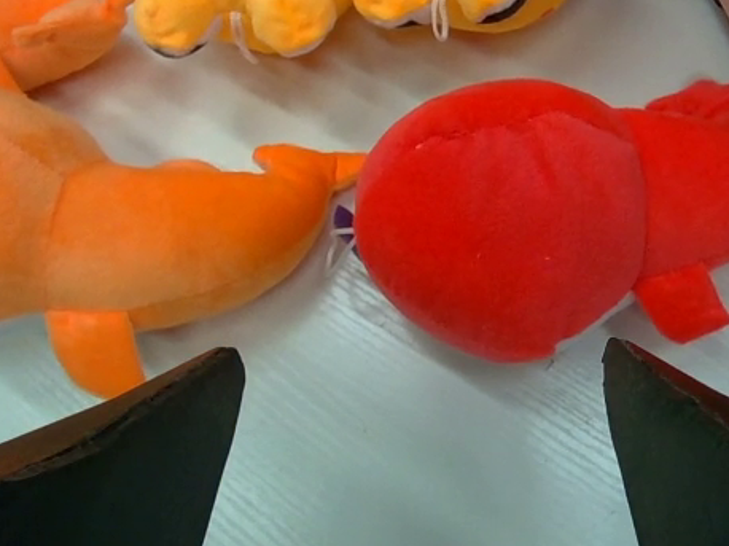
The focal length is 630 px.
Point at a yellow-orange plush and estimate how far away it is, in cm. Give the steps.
Location: (80, 237)
Endpoints: (95, 394), (137, 167)
Size in the image = sqrt((137 - 95)**2 + (394 - 167)**2) = 231 px
Physical size ~ 9.3 cm
Distance from the camera = focal length * physical size / size in the image = 630 * 9.3 / 231 = 25.4 cm
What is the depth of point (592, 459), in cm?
27.4
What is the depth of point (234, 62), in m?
0.340
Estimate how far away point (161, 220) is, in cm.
24.7
